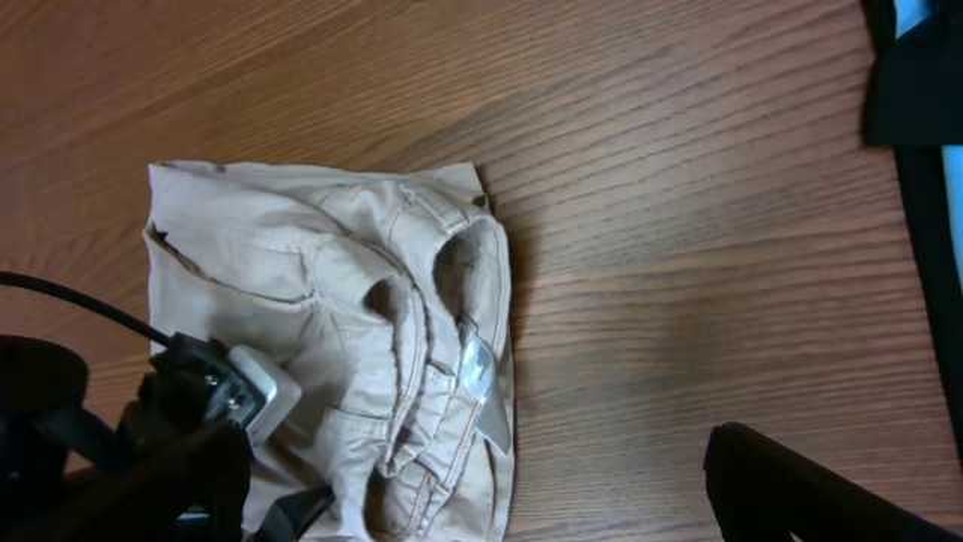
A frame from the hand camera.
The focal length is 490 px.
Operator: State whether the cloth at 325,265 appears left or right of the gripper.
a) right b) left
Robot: b
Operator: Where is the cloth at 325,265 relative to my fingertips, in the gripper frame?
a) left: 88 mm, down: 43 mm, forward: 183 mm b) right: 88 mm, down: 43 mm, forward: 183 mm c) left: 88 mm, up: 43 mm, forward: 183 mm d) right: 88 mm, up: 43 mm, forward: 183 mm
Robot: a
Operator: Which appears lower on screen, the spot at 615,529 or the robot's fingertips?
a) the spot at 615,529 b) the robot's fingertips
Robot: a
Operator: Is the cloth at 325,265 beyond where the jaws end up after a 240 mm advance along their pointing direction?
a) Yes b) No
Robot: b
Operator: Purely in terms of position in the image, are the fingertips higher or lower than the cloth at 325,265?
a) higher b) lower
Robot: b
